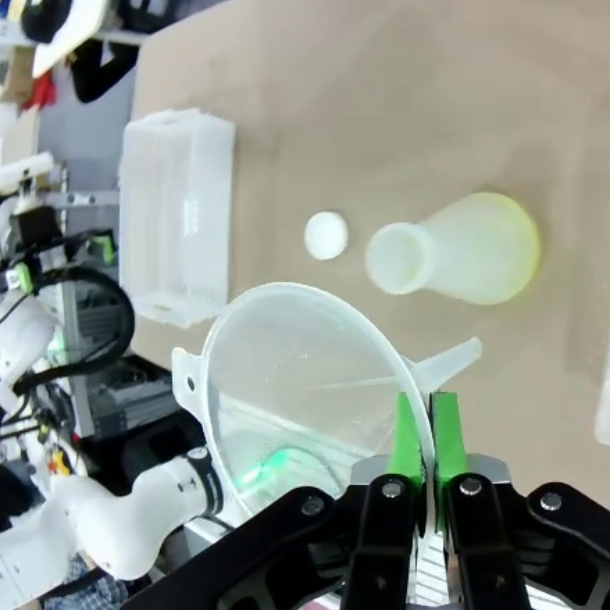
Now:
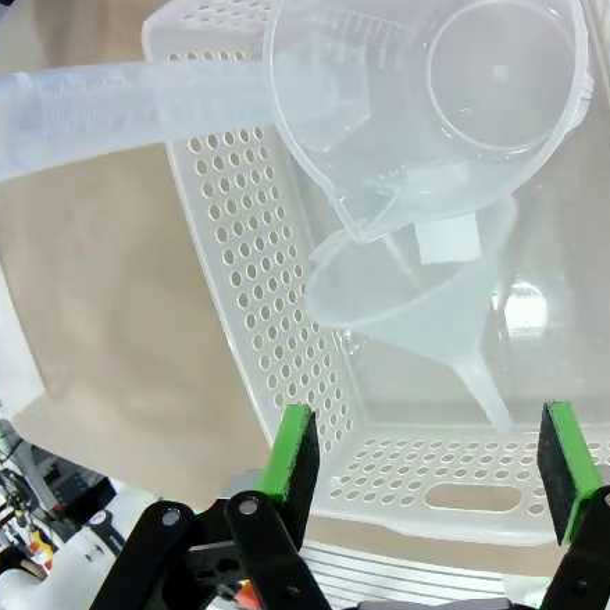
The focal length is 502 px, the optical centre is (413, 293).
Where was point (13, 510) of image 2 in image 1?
[38, 424]
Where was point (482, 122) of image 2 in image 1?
out of view
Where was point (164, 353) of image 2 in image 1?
[444, 307]
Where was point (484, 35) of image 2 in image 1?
out of view
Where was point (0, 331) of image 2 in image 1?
[204, 241]
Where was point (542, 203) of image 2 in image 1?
out of view
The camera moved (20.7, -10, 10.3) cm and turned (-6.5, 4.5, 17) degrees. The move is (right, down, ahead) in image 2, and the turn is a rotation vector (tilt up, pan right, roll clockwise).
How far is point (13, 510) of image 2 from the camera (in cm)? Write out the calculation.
Match in image 1: (38, 424)
Lens distortion: too large to triangulate
Estimated depth ~ 151.8 cm
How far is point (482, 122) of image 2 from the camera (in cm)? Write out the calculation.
Match in image 1: out of view, so can't triangulate
Estimated depth ~ 24.1 cm
